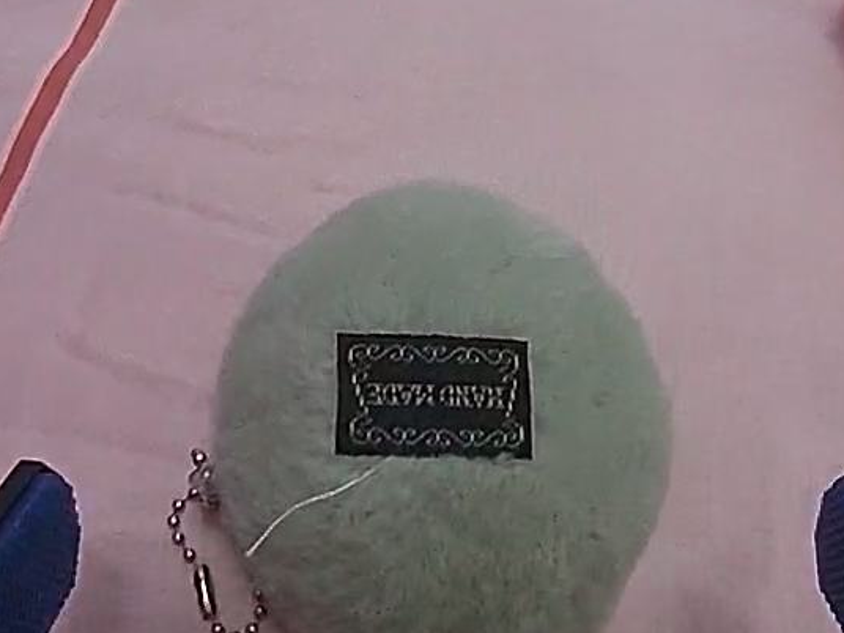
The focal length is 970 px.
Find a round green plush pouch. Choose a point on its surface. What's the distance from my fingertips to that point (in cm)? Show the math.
Where the fingertips would meet: at (450, 456), depth ≈ 13.1 cm
Round green plush pouch: at (444, 407), depth ≈ 11.8 cm
Forward = object depth − fingertip depth = 11.8 − 13.1 = -1.3 cm
Right of the fingertips ≈ -0.1 cm
Down from the fingertips ≈ -1.0 cm
Total distance = √(forward² + right² + down²) = √((-1.3)² + (-0.1)² + (-1.0)²) = 1.6 cm
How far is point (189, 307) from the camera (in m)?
0.17
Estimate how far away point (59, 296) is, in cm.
16.6
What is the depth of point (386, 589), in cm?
11.1
